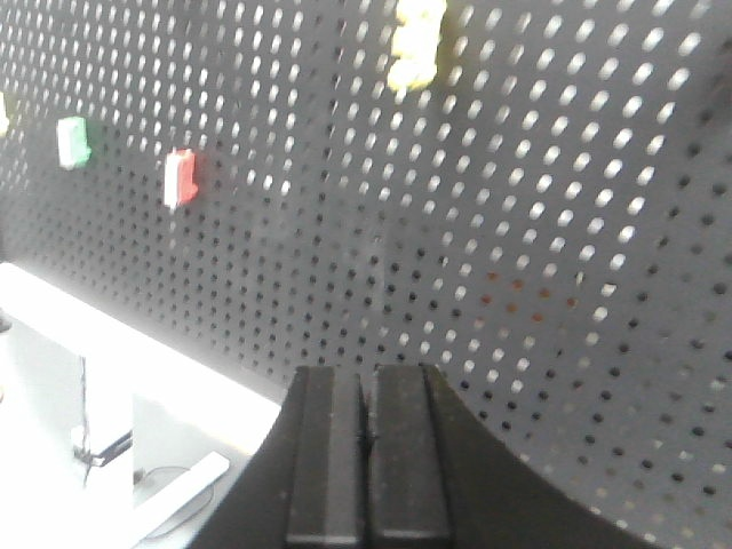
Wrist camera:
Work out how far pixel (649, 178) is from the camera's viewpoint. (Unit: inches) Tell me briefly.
The depth is 11.3 inches.

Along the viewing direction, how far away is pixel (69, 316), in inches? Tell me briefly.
It's about 22.3 inches away.

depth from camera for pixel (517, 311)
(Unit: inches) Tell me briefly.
Roughly 13.4 inches.

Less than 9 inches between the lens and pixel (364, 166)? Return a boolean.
false

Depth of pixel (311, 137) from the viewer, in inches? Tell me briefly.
Around 15.0 inches.

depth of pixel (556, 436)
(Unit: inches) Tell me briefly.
Pixel (556, 436) sits about 13.7 inches away.

